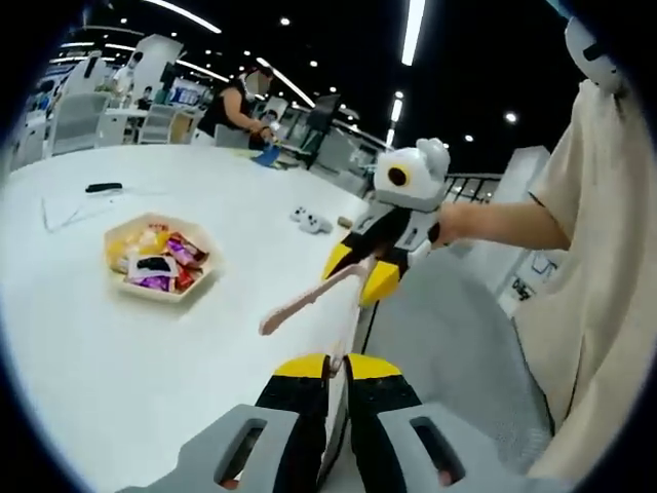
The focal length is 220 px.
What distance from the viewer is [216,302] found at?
280mm

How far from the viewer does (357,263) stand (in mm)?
240

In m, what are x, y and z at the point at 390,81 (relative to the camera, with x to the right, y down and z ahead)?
(1.047, -3.051, 2.931)

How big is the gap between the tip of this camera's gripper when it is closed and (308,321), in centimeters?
23.2

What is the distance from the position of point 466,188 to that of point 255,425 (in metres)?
5.89

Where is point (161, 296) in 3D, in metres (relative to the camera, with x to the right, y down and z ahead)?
(-0.213, 0.056, 0.206)

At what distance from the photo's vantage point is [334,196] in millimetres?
1350

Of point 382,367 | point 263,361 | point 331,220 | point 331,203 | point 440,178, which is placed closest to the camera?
point 382,367

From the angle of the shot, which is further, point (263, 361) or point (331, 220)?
point (331, 220)

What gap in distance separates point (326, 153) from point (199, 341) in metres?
5.72

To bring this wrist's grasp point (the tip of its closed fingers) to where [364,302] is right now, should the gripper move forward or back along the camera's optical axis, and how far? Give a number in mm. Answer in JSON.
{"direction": "forward", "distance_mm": 63}

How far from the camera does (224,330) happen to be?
0.819 ft

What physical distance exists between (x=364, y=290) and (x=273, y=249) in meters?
0.34

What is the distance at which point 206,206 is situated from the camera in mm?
495

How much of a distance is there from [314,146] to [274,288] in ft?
6.17

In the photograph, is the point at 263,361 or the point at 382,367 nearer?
the point at 382,367

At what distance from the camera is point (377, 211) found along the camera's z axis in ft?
0.85

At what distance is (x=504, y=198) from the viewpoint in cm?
200.4

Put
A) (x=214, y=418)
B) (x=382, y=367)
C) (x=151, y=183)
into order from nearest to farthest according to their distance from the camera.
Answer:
(x=382, y=367) → (x=214, y=418) → (x=151, y=183)

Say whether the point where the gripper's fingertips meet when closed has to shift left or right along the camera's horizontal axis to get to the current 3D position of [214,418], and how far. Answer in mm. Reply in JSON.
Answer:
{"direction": "left", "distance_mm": 117}

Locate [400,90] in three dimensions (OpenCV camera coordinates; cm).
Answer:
(125.9, -295.0, 305.7)

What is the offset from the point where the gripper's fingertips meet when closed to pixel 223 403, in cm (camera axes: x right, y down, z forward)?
(-11.3, 11.0, 4.2)

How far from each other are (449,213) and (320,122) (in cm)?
197.5

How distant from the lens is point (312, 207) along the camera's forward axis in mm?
914

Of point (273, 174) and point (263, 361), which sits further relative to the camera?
point (273, 174)

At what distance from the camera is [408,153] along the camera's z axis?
0.21 m

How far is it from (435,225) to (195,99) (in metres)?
5.49
